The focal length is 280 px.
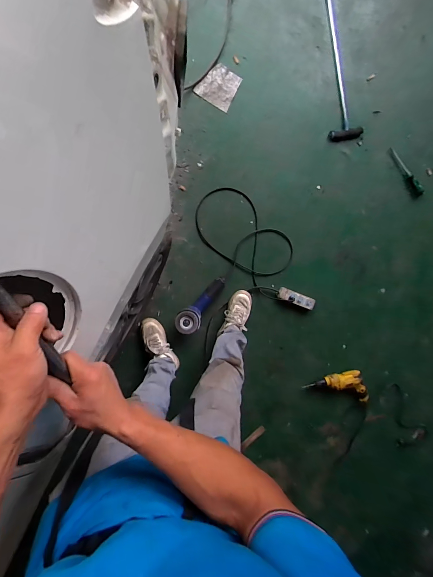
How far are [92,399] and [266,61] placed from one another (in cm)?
140.2

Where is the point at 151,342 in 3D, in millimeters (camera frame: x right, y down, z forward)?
(-276, 230, 1185)

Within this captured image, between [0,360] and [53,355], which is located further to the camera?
[53,355]

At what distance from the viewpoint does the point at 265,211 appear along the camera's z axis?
1.334 m

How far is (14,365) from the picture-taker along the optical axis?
27.8 centimetres

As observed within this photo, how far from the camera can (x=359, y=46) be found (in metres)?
1.387

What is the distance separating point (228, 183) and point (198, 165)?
0.208 metres

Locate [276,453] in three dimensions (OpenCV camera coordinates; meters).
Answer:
(0.289, 0.794, 1.346)

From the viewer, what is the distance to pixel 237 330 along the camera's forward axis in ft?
3.795

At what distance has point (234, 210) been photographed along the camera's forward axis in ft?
4.037

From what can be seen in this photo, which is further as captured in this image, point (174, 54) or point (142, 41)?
point (174, 54)

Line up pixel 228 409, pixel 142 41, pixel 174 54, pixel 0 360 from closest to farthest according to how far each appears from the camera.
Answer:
pixel 0 360, pixel 142 41, pixel 174 54, pixel 228 409

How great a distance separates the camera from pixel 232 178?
1.335m

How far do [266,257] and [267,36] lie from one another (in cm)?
99.5

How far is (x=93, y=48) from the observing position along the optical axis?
277 mm

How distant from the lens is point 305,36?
134.2 centimetres

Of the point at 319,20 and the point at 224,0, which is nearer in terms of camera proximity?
the point at 224,0

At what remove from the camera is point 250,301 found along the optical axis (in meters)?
1.203

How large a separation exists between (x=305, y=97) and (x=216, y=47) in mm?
444

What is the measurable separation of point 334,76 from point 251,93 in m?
0.481

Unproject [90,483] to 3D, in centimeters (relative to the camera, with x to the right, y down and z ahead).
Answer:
(-21.3, 33.0, 47.3)

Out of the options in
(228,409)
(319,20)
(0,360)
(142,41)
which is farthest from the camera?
(319,20)

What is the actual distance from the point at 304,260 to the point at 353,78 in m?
0.923
